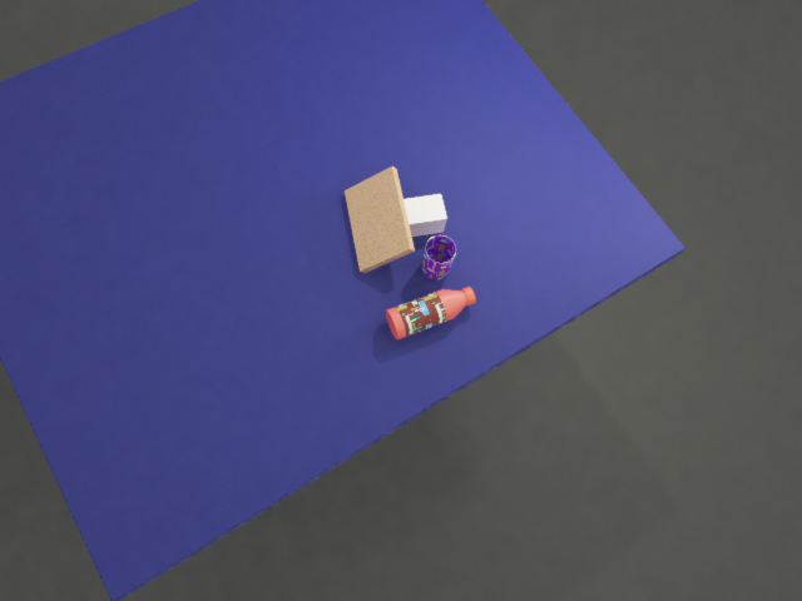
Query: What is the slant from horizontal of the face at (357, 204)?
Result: 36°.
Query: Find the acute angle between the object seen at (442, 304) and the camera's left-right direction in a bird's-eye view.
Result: 23°.
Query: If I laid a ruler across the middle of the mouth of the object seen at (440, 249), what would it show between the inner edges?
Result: 0.050 meters.
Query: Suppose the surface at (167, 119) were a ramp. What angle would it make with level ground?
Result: 0°.
